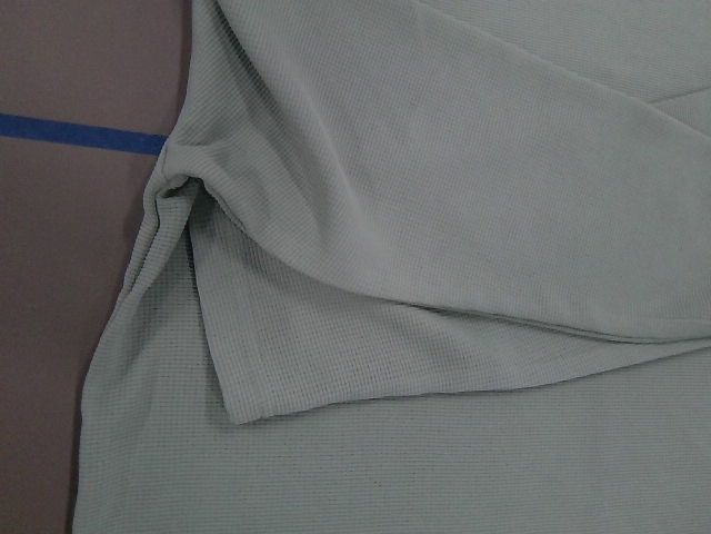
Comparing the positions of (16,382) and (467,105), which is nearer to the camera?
(16,382)

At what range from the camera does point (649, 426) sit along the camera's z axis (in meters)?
0.305

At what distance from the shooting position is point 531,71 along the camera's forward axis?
0.990ft

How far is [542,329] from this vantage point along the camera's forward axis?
29.1 cm

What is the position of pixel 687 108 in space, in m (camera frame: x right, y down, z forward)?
(0.212, -0.103, 0.329)

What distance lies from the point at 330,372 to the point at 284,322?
0.033 meters

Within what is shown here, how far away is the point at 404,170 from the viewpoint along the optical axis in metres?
0.275

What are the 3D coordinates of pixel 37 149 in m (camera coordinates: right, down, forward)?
(-0.143, -0.054, 0.232)

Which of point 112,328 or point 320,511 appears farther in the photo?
point 320,511

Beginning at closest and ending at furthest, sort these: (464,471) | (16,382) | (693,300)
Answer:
(16,382) → (464,471) → (693,300)

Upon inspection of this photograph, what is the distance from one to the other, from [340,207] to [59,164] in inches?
5.15

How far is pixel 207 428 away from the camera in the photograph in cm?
24.2

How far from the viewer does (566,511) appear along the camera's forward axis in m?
0.287

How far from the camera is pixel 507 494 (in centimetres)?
27.8

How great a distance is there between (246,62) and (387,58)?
0.247ft

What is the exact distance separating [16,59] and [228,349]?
0.534 feet

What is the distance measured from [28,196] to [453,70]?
223 millimetres

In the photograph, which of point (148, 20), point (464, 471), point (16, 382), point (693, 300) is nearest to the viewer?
point (16, 382)

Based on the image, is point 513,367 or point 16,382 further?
point 513,367

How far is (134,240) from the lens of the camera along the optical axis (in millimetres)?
240

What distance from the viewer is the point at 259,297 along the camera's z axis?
0.253m

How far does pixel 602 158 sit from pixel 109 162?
272 mm

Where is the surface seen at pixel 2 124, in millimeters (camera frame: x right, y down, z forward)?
(-157, -65, 229)
